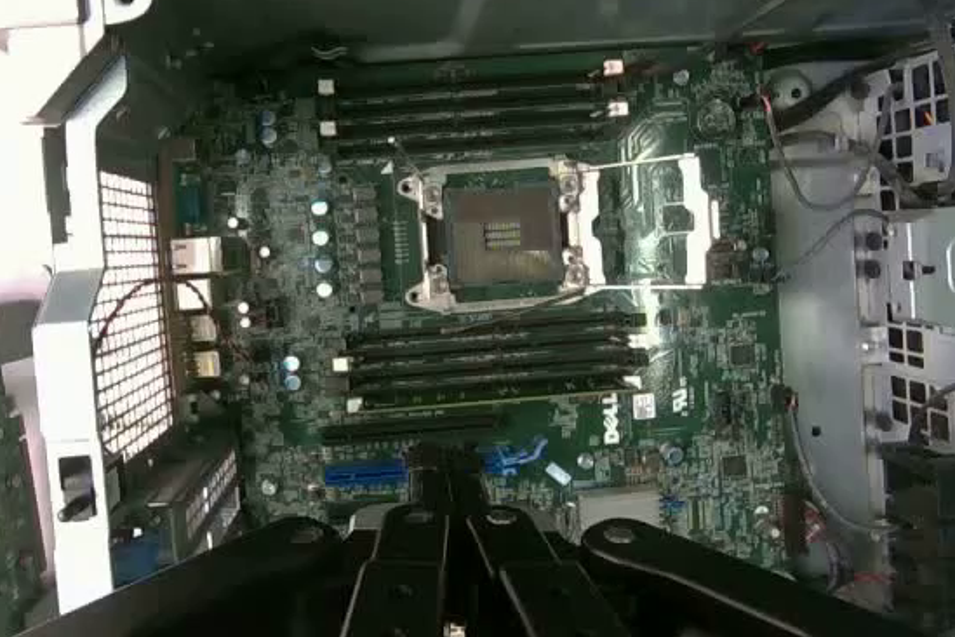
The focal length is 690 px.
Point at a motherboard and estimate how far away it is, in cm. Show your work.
Pixel: (507, 254)
Edge pixels: (174, 334), (777, 305)
Span in the image = √((777 − 174)² + (334 − 305)²) = 604 px
True span ≈ 30.8 cm
Distance from the camera = focal length × true span ÷ span in the image = 690 × 30.8 ÷ 604 = 35.2 cm
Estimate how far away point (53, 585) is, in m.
0.357
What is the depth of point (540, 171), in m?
0.353
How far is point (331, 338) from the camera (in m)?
0.352
